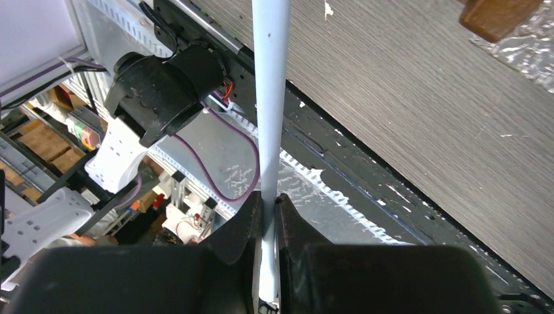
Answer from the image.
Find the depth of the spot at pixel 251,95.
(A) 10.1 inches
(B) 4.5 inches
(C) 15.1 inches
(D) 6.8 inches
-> (C)
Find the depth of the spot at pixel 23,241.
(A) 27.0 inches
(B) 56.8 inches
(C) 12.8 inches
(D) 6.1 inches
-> (C)
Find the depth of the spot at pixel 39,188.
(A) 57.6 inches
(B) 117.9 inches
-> (B)
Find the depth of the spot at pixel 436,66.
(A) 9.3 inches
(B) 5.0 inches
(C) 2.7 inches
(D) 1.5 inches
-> (A)
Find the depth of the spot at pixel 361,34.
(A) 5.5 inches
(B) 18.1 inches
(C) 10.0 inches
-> (C)
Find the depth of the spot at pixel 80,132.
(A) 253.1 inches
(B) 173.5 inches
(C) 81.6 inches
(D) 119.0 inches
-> (D)
